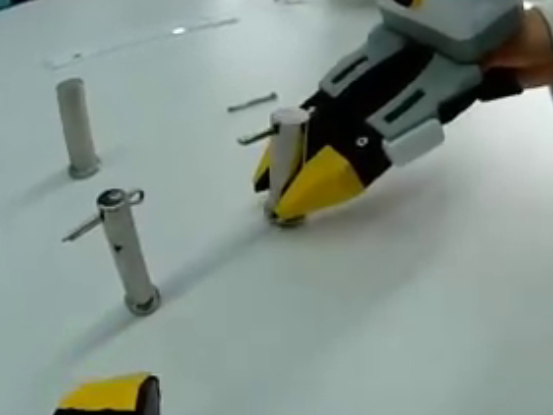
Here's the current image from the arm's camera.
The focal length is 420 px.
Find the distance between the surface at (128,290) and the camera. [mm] The camera is separated from the surface at (128,290) by 183 mm.
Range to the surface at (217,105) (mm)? The surface at (217,105) lies at roughly 360 mm from the camera.
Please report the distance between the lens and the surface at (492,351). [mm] The depth of the surface at (492,351) is 174 mm.
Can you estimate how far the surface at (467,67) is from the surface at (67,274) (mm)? The surface at (467,67) lies at a distance from the surface at (67,274) of about 240 mm.
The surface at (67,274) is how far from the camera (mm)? The surface at (67,274) appears at a camera distance of 206 mm.
